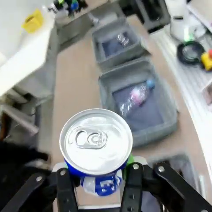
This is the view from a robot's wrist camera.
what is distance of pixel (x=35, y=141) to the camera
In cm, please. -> 203.4 centimeters
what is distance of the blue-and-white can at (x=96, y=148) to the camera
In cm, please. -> 10.3 centimeters
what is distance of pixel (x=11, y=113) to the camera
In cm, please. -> 188.9 centimeters
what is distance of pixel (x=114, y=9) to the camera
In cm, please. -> 189.2 centimeters
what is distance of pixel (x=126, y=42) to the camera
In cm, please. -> 74.2 centimeters
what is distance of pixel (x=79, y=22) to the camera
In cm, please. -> 297.3 centimeters
